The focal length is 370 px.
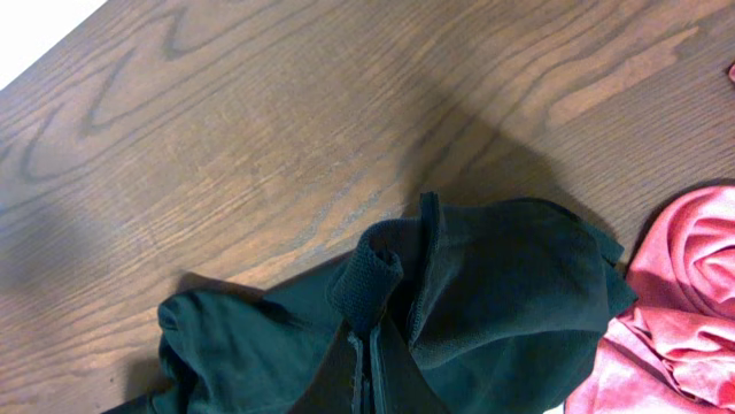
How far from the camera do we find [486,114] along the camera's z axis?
0.31m

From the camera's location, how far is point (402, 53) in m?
0.33

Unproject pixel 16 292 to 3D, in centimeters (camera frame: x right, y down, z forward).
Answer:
(-42.0, 10.6, 44.7)

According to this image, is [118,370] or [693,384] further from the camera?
[118,370]

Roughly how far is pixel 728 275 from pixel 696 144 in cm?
9.7

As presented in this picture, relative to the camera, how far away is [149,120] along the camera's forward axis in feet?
1.28

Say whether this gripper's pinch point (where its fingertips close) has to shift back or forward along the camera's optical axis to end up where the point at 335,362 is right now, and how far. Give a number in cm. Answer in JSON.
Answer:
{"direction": "back", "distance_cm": 2.7}

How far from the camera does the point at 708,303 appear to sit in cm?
26.5

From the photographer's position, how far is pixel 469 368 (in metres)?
0.29

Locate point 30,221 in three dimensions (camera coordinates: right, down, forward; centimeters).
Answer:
(-39.5, 1.9, 43.7)

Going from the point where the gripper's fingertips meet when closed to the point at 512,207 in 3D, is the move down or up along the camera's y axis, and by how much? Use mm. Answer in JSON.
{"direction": "up", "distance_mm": 33}

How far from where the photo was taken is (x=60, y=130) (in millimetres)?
420

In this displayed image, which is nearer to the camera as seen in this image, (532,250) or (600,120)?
(532,250)

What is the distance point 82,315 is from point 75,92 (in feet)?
0.83

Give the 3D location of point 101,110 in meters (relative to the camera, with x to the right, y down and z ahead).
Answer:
(-0.288, -0.103, 0.405)

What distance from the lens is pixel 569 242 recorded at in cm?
26.7

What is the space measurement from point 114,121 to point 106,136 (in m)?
0.02

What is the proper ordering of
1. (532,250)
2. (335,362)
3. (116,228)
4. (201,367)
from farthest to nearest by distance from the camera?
(116,228) > (201,367) > (532,250) > (335,362)

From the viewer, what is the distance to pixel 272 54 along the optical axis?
0.35m

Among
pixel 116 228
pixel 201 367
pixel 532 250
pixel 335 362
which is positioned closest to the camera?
pixel 335 362

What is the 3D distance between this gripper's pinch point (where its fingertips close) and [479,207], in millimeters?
213

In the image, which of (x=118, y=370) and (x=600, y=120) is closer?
(x=600, y=120)

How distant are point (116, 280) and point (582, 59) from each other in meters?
0.50

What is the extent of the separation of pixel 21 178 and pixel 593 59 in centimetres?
61.0

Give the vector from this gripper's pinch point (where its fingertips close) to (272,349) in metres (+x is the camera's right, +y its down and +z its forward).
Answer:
(-0.088, 0.103, 0.263)

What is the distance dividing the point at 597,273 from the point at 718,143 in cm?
13.6

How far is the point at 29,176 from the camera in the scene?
0.43 m
